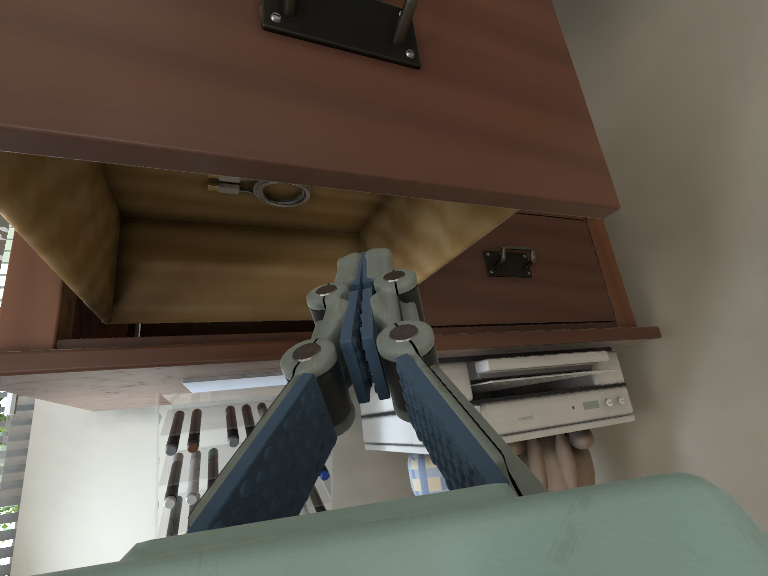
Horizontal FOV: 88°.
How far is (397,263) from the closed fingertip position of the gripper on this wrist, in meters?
0.363

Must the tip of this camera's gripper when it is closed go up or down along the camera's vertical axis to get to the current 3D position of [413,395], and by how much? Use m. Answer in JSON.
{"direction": "down", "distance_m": 0.024}

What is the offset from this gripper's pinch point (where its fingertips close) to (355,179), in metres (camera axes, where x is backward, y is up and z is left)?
(-0.023, 0.054, 0.007)

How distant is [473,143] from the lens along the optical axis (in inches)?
8.91

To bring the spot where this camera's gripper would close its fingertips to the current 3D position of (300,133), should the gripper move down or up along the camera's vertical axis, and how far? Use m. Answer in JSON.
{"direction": "up", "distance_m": 0.073}

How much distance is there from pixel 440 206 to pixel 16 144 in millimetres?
348

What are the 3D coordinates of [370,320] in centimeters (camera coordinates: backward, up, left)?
(-12.3, -1.0, 0.4)

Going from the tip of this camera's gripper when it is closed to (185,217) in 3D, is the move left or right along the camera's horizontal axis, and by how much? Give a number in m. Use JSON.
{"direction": "left", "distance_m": 0.270}

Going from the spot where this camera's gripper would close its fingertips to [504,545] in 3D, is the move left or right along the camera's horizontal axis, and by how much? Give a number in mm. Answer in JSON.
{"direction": "right", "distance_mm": 18}

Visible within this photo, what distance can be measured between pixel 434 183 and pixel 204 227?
0.465m

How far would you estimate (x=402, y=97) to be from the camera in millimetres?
217

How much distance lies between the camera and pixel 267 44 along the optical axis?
194 mm

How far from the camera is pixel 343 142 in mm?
192

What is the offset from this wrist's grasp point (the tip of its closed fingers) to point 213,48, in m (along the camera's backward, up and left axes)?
(-0.011, 0.110, 0.071)

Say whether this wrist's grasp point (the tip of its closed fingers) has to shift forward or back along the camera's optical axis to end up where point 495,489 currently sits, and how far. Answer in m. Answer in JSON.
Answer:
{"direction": "back", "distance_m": 0.119}

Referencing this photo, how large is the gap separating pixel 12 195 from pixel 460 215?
34.1cm

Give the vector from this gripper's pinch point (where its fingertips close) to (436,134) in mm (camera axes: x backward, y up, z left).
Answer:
(-47, 85, -35)

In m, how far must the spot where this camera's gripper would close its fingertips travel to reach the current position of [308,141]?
0.076

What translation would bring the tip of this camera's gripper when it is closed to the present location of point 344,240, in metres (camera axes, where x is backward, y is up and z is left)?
(-0.483, 0.079, 0.058)

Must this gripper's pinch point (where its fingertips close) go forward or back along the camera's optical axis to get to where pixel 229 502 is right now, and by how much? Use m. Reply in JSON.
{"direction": "back", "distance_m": 0.096}
